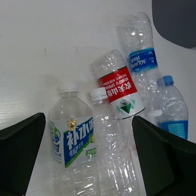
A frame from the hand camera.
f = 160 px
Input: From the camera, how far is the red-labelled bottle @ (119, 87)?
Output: 0.301 m
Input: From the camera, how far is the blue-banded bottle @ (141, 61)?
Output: 0.346 m
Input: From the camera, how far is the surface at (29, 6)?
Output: 0.294 m
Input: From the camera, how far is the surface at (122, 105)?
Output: 0.305 m
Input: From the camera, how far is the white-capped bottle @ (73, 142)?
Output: 0.234 m
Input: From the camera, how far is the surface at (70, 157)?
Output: 0.231 m
